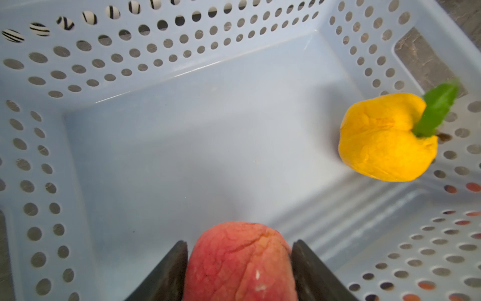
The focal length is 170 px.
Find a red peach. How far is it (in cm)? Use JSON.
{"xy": [239, 268], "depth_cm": 7.7}
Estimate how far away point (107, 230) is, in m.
0.139
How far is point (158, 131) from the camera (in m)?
0.164
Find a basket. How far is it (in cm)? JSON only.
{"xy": [174, 108], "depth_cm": 17.1}
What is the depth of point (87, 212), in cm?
14.1
